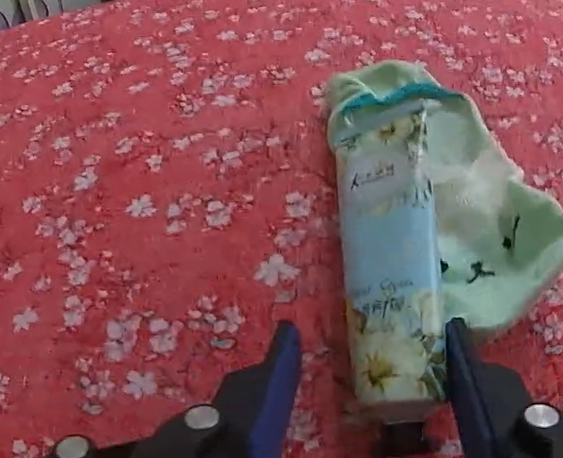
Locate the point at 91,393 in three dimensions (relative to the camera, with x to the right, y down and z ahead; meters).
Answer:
(-0.061, 0.050, 0.124)

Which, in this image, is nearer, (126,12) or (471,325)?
(471,325)

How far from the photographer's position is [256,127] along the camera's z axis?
7.53 inches

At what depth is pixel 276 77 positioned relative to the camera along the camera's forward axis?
0.704ft

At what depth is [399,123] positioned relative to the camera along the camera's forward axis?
0.473ft

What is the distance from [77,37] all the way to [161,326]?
9.21 inches

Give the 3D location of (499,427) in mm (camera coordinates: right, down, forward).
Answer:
(38, 37, 69)

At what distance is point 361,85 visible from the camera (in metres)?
0.177

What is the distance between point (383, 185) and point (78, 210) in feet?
0.395

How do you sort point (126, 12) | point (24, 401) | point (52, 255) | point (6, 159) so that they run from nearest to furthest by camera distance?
point (24, 401), point (52, 255), point (6, 159), point (126, 12)

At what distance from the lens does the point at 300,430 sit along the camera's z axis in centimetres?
11.4

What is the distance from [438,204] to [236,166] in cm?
8.1

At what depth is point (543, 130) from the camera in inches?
7.21

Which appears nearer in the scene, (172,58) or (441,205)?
(441,205)

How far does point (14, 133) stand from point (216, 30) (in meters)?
0.133

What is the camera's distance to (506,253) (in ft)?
0.419

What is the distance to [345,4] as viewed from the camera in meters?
0.268
